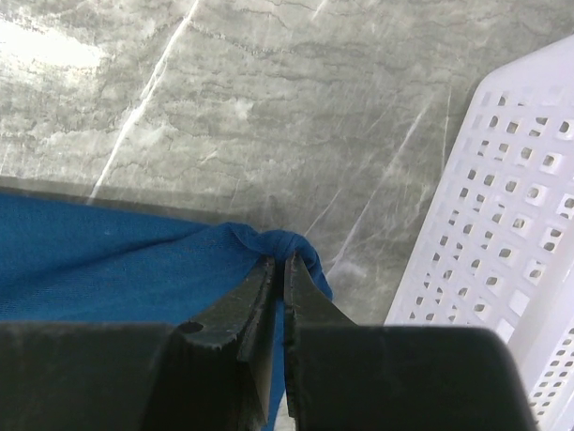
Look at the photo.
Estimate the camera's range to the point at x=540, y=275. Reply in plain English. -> 109 mm, roughly.
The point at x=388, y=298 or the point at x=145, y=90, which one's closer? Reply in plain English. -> the point at x=145, y=90
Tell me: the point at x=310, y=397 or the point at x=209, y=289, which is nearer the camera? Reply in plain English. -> It's the point at x=310, y=397.
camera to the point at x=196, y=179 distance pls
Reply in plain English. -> The camera is 163 mm from the point at x=196, y=179.
